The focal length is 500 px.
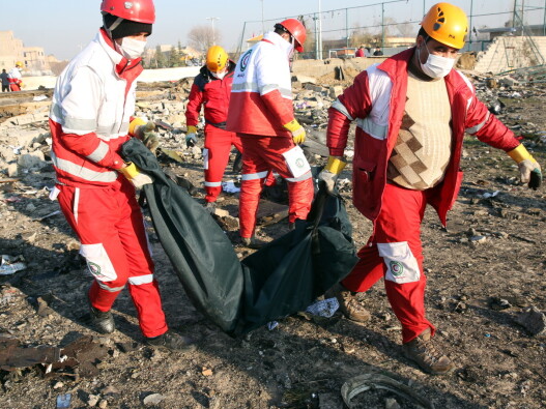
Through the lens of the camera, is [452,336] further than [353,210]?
No

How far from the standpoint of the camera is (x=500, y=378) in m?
2.76

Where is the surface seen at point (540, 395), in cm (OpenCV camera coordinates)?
(138, 98, 262)

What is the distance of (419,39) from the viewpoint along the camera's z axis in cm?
278

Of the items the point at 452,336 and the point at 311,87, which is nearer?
the point at 452,336

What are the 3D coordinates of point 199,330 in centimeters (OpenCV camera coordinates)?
(-50, 85, 337)

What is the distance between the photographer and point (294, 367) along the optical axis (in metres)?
2.93

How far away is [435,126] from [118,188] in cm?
188

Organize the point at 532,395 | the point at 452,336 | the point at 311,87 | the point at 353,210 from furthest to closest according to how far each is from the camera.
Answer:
the point at 311,87, the point at 353,210, the point at 452,336, the point at 532,395

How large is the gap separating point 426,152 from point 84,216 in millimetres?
1972

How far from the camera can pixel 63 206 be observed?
2904 millimetres

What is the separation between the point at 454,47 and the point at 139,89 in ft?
61.6

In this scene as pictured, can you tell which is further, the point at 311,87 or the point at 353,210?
the point at 311,87

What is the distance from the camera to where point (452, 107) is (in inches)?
113

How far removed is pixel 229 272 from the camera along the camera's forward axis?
10.00ft

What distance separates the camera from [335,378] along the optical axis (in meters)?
2.81

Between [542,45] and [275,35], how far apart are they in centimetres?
2572

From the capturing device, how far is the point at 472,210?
5546 mm

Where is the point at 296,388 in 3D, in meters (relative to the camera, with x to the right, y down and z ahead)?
(0.13, 1.01, 2.74)

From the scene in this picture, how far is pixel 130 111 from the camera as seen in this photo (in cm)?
300

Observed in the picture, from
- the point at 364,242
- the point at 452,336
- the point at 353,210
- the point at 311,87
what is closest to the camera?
the point at 452,336

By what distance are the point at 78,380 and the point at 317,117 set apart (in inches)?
393

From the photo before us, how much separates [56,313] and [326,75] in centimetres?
1913
